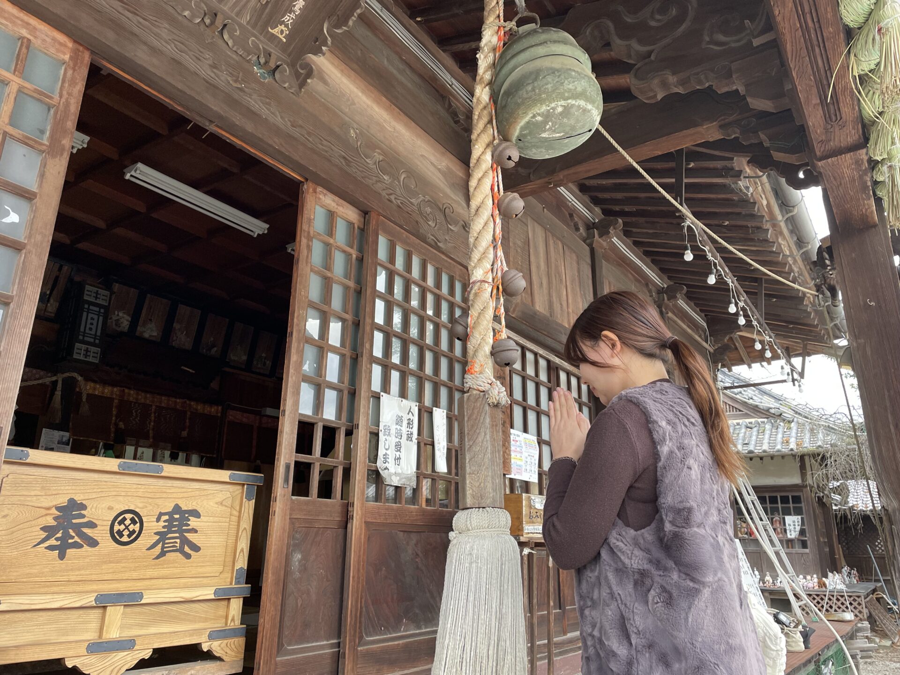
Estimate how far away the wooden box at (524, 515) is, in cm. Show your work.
Opposite edges: (524, 493), (524, 536)
Actual span ≈ 21.0 cm
Span in pixels = 536 - 493 = 43 px
Focal length ≈ 590 px
Depth = focal length * actual span / span in pixels = 590 * 21.0 / 43 = 288.1 cm
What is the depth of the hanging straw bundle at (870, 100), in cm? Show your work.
Opposite edges: (867, 73), (872, 125)
Actual span ≈ 26.8 cm
Span in pixels = sqrt((872 - 867)^2 + (125 - 73)^2) = 52 px
Depth = focal length * actual span / span in pixels = 590 * 26.8 / 52 = 304.1 cm
